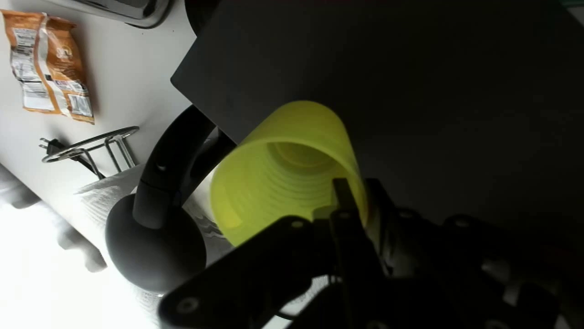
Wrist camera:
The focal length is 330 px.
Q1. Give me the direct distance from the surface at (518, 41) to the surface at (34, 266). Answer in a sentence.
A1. The direct distance between the surface at (518, 41) and the surface at (34, 266) works out to 78.7 cm.

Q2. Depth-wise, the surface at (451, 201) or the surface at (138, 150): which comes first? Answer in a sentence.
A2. Of the surface at (451, 201) and the surface at (138, 150), the lower depth value goes to the surface at (451, 201).

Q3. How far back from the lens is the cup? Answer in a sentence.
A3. From the viewpoint of this photo, the cup is 22.1 cm away.

